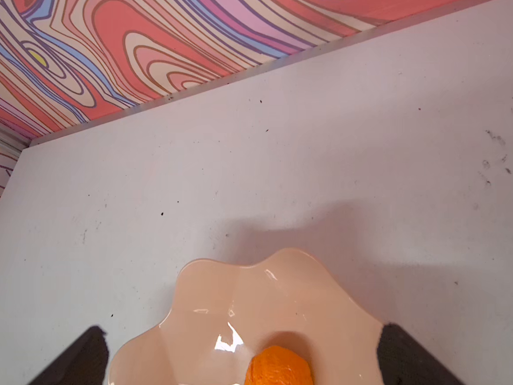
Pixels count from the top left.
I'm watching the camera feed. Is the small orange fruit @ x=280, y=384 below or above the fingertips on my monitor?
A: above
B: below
B: below

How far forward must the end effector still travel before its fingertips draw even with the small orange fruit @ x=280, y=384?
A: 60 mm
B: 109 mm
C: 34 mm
A: 60 mm

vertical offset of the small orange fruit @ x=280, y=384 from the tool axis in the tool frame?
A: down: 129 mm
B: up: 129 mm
A: down: 129 mm

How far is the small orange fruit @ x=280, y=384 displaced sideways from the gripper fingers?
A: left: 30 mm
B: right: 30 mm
B: right: 30 mm

